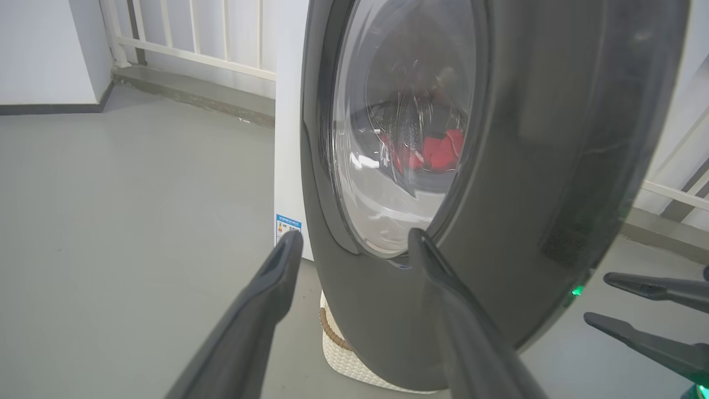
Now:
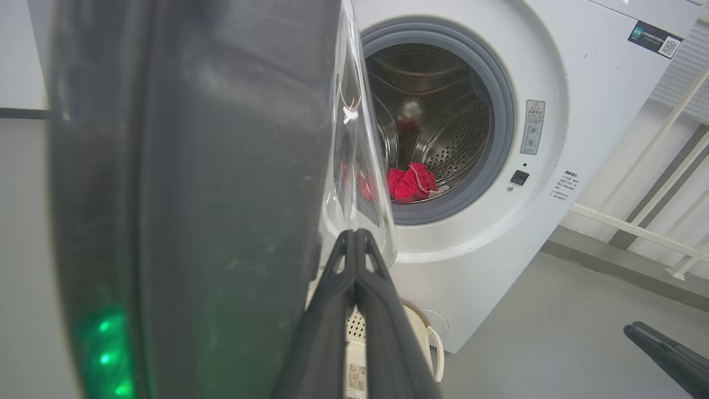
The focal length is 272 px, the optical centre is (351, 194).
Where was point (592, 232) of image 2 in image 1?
[642, 203]
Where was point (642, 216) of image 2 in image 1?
[699, 186]
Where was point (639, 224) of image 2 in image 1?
[696, 193]
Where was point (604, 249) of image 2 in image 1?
[656, 221]
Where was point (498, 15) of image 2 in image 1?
out of view
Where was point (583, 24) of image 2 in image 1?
out of view
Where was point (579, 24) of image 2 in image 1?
out of view
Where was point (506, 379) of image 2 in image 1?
[548, 349]
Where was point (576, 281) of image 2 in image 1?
[623, 254]
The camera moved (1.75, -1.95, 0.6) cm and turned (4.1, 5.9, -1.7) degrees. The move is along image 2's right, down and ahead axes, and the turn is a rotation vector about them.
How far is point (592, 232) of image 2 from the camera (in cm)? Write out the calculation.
Match in image 1: (642, 203)
Lens distortion: too large to triangulate
Estimated depth ≈ 123.2 cm
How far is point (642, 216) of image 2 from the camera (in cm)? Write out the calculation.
Match in image 1: (699, 186)
Lens distortion: too large to triangulate
Estimated depth ≈ 106.5 cm
